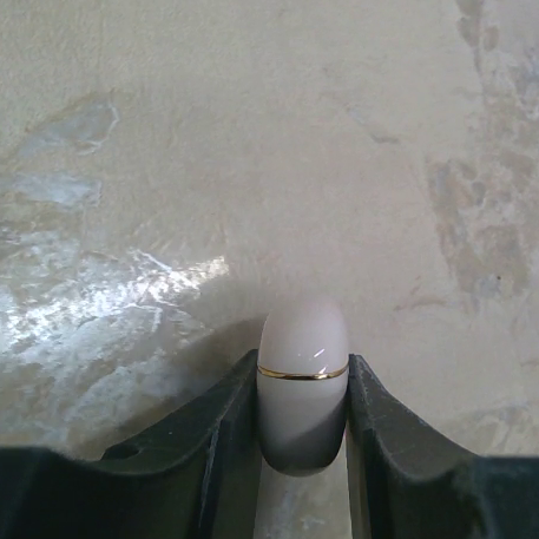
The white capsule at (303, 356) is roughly 22 mm across.
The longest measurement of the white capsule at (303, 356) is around 43 mm.
